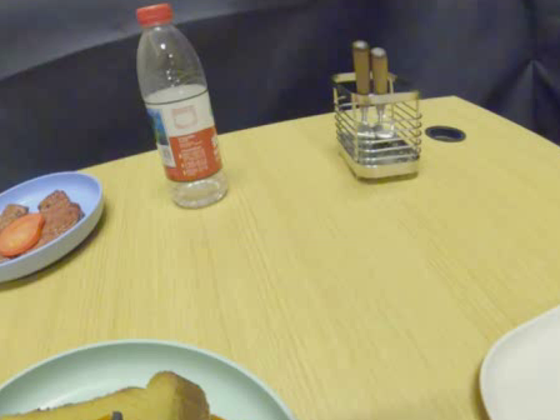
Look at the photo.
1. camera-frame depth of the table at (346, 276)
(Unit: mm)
309 mm
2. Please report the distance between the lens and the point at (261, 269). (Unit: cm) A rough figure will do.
33 cm
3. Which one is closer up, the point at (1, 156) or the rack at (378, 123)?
The rack at (378, 123)
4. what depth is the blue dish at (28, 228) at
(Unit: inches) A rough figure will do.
15 in
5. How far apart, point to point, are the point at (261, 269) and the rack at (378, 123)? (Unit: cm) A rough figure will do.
23 cm
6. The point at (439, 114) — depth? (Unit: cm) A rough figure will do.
64 cm
